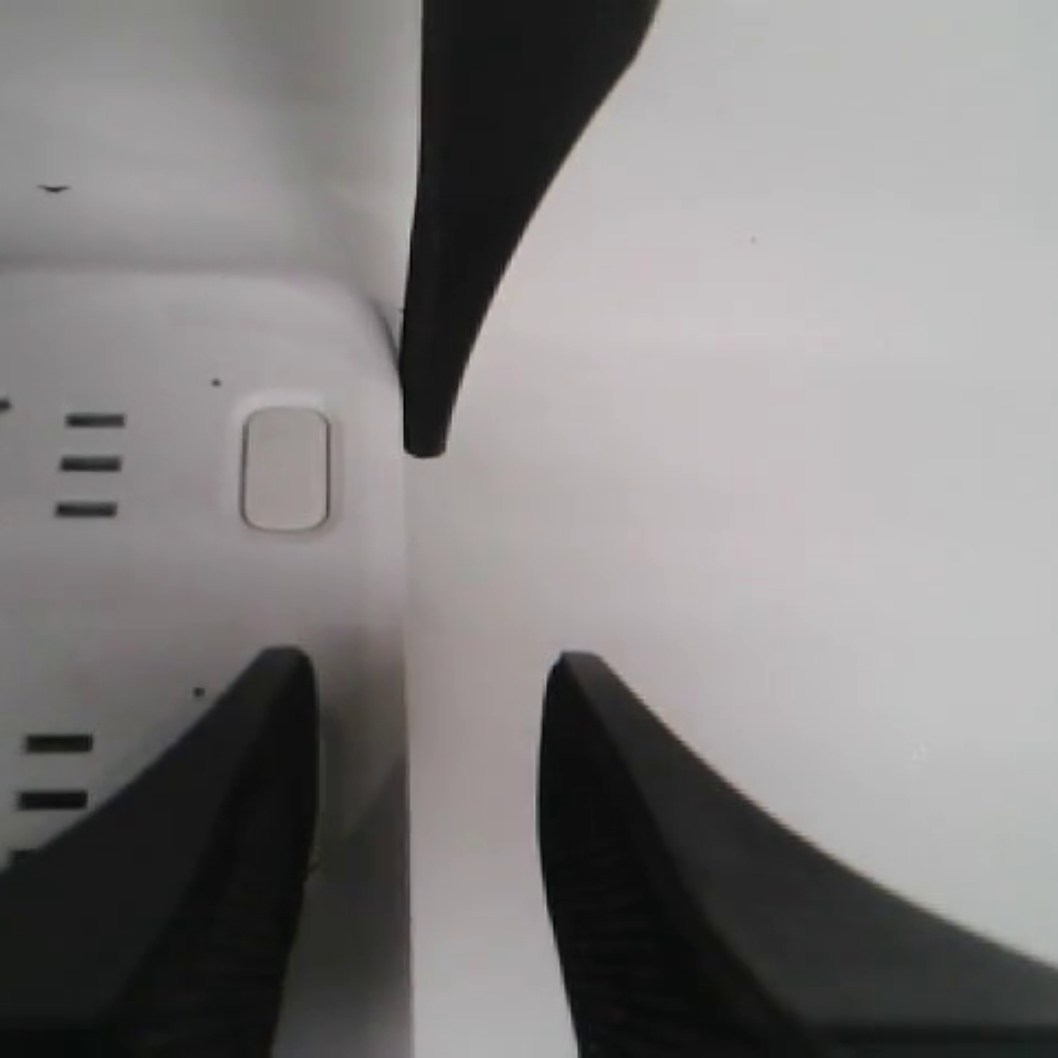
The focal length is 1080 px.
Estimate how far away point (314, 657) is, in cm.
13.8
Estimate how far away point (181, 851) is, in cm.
7.5
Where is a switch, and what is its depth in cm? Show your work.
Location: (287, 439)
Endpoints: (286, 408), (286, 532)
Span in pixels = 532 - 408 = 124 px
Real span: about 1.8 cm
Depth = focal length * real span / span in pixels = 1080 * 1.8 / 124 = 15.7 cm
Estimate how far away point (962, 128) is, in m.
0.216
